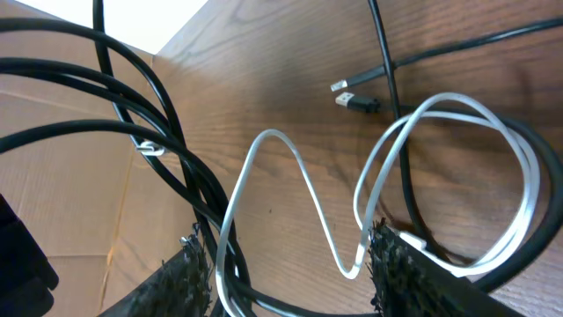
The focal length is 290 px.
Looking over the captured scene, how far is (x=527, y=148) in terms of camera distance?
0.139 m

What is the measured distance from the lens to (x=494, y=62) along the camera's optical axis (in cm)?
15.8

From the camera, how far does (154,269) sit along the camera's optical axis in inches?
20.12

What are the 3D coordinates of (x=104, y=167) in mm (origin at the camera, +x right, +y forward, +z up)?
(-487, 791, -29)

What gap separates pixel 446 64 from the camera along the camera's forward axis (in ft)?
0.584

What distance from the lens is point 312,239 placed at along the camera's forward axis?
9.30 inches

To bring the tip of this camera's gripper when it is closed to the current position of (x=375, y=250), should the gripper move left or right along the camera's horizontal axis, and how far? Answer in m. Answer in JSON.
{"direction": "right", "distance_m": 0.029}

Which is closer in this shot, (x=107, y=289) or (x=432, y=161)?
(x=432, y=161)

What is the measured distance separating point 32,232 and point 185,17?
2.115 feet

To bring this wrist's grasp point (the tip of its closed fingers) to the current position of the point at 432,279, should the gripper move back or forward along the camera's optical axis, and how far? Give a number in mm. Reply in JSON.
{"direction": "back", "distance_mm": 33}

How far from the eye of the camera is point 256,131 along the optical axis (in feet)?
1.104

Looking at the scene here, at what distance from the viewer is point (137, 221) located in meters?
0.656

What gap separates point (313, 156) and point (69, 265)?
81.8 centimetres

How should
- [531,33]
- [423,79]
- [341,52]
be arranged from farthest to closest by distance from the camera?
[341,52] → [423,79] → [531,33]

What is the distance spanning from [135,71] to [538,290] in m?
0.935

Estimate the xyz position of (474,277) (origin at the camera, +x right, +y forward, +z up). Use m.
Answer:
(0.101, 0.146, -0.062)

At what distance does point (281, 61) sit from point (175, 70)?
16.24 inches

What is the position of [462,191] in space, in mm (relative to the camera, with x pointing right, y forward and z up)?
(102, 158, -19)

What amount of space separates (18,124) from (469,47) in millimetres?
901

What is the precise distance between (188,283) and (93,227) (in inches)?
33.92

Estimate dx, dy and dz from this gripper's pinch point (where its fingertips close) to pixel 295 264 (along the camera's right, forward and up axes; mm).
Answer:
(14, 152, -58)

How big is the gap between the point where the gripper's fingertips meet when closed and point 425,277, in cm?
4.6

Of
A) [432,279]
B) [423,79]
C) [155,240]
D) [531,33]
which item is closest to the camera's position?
[432,279]

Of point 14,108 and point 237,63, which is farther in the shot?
point 14,108

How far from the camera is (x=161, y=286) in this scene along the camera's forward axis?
0.067m

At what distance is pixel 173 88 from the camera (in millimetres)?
633

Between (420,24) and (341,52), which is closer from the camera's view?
(420,24)
